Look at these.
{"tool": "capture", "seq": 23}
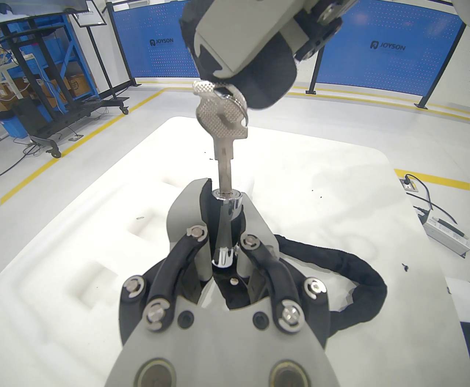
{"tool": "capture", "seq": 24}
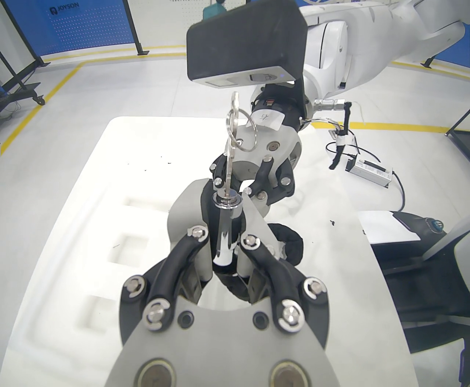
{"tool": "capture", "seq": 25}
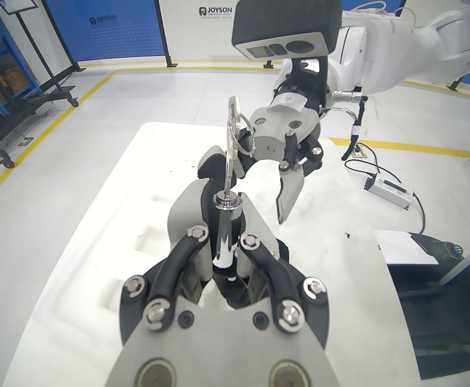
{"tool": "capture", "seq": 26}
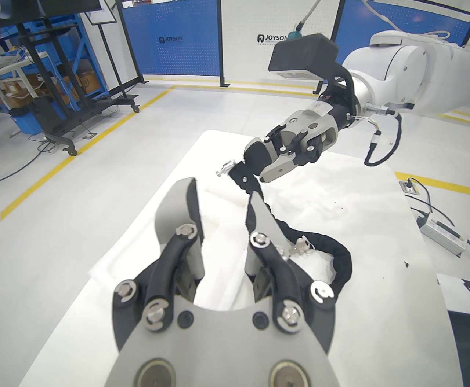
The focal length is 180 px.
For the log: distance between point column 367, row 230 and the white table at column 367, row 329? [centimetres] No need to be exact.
19 cm.
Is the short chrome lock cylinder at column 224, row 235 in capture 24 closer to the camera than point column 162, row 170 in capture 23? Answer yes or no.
Yes.
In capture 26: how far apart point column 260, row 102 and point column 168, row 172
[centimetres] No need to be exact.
167 cm.
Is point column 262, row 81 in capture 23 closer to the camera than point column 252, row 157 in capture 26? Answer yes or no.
Yes.
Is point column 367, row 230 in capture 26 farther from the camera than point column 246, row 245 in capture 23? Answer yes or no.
Yes.
